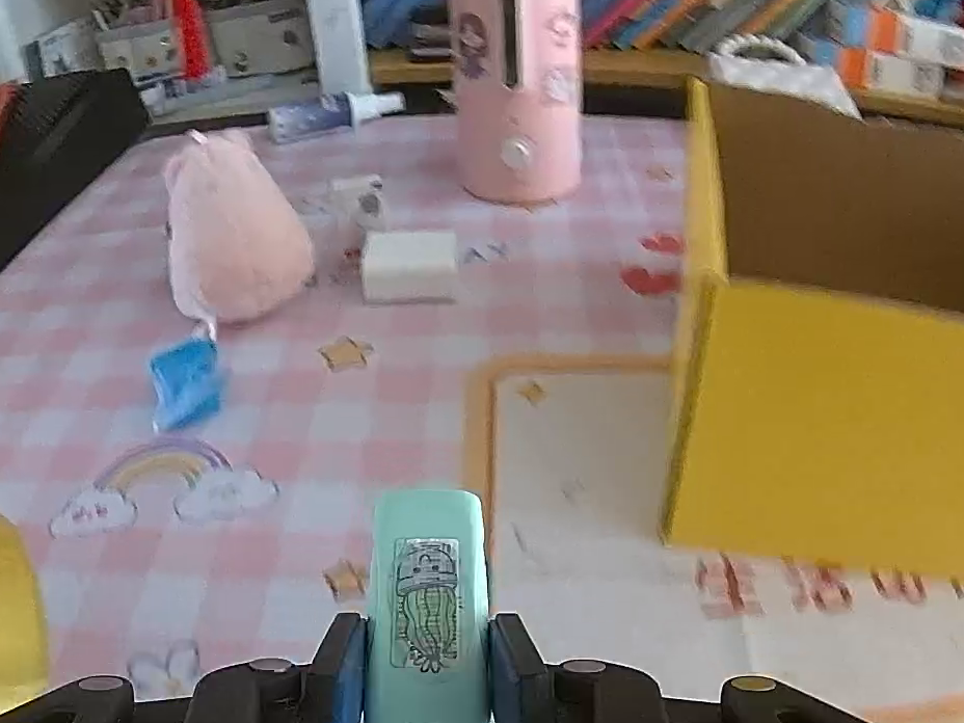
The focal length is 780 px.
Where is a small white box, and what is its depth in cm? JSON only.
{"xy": [409, 267], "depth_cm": 41.1}
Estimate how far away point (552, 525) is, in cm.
30.2
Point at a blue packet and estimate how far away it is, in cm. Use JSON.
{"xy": [184, 380], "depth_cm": 36.3}
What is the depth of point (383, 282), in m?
0.415
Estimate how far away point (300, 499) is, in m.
0.324
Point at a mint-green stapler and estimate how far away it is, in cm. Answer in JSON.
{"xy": [429, 600], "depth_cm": 12.3}
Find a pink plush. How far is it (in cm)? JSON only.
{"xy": [232, 245], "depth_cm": 38.3}
